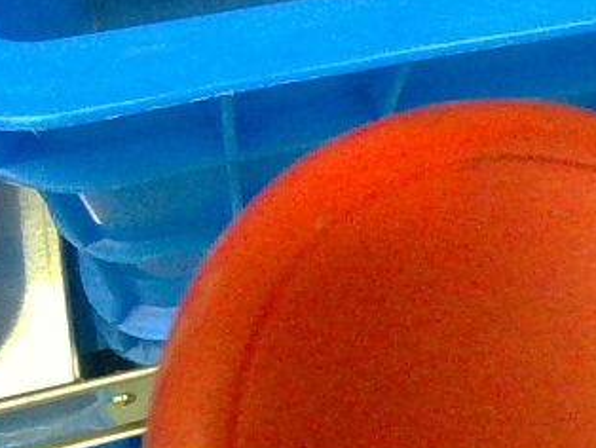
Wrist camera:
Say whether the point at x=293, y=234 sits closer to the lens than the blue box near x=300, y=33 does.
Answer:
yes
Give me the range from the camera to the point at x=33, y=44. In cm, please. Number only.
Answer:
11.4
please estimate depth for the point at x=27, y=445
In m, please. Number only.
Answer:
0.267
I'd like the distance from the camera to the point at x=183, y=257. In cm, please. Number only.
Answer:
19.3
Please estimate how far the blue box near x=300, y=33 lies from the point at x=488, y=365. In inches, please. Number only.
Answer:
2.5
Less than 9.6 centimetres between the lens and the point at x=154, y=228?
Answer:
no
